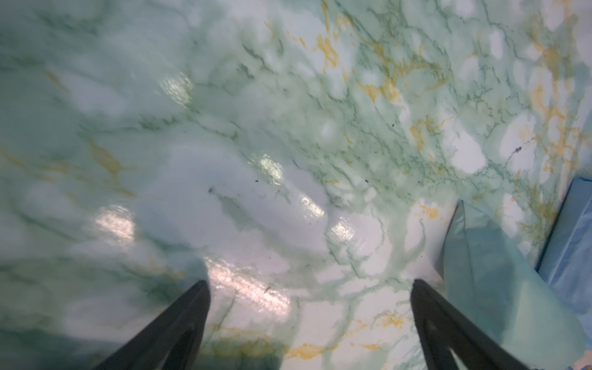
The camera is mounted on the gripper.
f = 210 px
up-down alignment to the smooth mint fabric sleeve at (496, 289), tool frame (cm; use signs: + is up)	-2.9
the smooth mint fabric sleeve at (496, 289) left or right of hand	right
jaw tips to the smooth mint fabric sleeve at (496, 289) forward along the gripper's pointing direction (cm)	2.1
